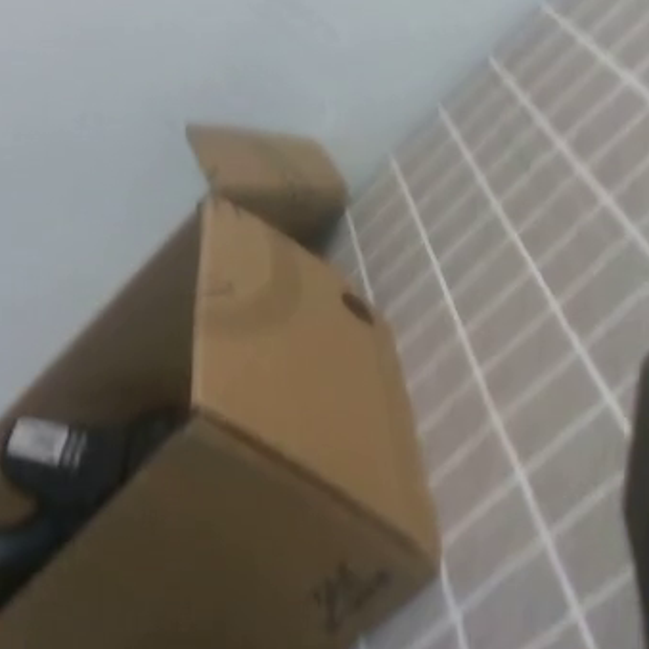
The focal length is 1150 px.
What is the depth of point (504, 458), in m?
0.47
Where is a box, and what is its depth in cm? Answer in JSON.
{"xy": [272, 533], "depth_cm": 43.9}
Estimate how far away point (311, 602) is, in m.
0.46
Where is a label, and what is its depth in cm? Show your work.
Location: (39, 441)
Endpoints: (11, 434), (65, 446)
Size in pixels = √((65 − 11)² + (446 − 434)²) = 55 px
Actual size ≈ 2.9 cm
Distance from the camera = focal length × actual size ÷ size in pixels = 1150 × 2.9 ÷ 55 = 60.6 cm
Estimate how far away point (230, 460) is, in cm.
42.1
